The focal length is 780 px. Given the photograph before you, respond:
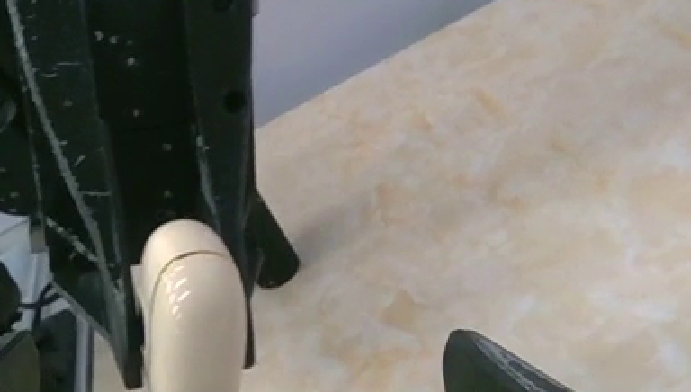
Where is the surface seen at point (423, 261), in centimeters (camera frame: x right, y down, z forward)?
(5.2, 4.6, 54.2)

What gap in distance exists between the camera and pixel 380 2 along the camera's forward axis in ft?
2.685

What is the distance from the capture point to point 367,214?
0.607m

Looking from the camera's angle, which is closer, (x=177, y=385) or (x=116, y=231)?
(x=177, y=385)

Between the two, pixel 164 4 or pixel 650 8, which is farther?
pixel 650 8

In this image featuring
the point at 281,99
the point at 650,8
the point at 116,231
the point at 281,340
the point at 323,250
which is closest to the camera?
the point at 116,231

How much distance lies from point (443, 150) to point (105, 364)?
1.042 feet

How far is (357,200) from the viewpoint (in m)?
0.626

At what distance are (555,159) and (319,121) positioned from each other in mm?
250

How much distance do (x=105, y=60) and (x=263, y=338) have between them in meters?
0.334

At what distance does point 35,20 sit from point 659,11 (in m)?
0.551

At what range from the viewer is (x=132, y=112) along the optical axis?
0.255 meters

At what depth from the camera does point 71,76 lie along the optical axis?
22.7cm

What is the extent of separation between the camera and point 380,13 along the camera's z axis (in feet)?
2.705

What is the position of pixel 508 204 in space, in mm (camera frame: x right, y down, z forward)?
(110, 6, 553)

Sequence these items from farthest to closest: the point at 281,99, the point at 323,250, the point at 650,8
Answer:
the point at 281,99 → the point at 650,8 → the point at 323,250

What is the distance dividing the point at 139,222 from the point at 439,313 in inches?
10.94

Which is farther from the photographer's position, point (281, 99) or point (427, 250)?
point (281, 99)

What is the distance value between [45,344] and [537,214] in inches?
16.02

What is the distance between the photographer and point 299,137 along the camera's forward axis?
735 mm

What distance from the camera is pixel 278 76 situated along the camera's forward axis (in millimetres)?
831

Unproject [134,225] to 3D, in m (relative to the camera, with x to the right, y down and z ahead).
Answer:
(-0.074, 0.010, 0.264)

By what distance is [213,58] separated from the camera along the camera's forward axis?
0.792ft
